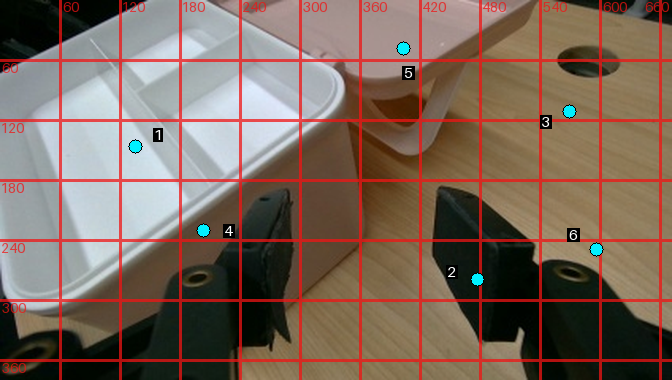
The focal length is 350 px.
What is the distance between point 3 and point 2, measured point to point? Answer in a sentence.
Point 3 and point 2 are 28.5 cm apart.
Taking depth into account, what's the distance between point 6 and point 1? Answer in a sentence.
The Euclidean distance from point 6 to point 1 measures 29.4 cm.
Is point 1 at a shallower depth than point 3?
Yep.
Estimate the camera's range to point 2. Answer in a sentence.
Point 2 has a depth from the camera of 7.6 cm.
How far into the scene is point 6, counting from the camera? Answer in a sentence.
The distance between the camera and point 6 comes out to 21.9 cm.
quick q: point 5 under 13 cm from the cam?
Nope.
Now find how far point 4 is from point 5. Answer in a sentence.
In the real scene, point 5 and point 4 are separated by 18.0 cm, point to point.
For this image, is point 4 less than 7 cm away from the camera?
Nope.
